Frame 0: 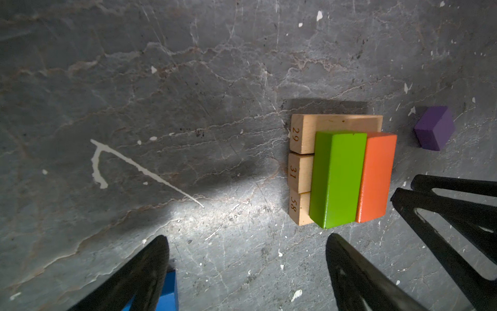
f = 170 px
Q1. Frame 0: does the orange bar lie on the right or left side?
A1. Right

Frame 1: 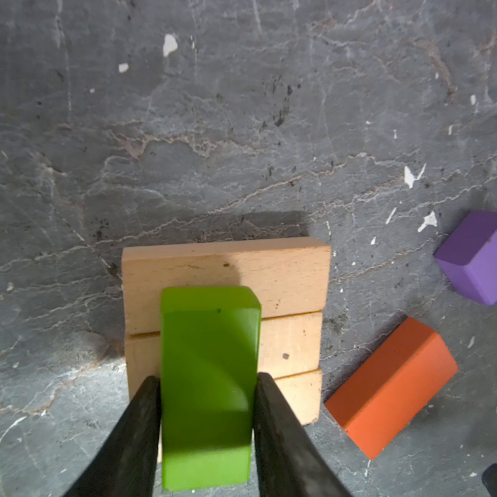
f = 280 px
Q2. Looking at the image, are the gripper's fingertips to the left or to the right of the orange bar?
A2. Left

